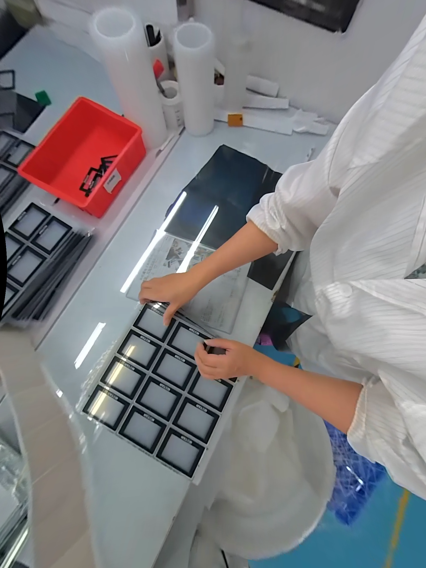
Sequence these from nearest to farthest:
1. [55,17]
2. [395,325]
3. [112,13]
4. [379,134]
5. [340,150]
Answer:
1. [379,134]
2. [395,325]
3. [340,150]
4. [112,13]
5. [55,17]

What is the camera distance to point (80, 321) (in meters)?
0.499

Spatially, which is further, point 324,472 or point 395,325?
point 324,472

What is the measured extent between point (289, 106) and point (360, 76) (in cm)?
19.7

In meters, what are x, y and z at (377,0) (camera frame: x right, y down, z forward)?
(0.364, -0.625, 0.402)

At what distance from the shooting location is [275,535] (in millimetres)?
592

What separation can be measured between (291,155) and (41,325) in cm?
90.8

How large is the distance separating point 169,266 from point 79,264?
0.265 metres

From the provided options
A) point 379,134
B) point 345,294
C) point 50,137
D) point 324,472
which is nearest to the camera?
point 379,134

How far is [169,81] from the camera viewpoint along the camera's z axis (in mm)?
578

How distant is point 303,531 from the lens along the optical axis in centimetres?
59.2

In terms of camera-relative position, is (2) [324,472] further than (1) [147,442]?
Yes

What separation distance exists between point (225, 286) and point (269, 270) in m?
0.198

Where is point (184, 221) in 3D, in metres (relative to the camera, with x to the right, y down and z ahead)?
(-0.200, -0.445, 1.291)

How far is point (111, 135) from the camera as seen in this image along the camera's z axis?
553 mm

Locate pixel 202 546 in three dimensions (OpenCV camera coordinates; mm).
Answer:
(-33, 796, 553)

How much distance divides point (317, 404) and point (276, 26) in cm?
91.4

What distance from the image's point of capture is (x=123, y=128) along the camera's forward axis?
0.543m

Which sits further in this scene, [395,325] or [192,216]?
[192,216]

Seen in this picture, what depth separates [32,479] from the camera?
34.5 centimetres

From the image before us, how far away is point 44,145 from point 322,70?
0.810 metres

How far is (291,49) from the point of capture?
491 mm

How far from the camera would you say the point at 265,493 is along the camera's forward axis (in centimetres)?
66.0
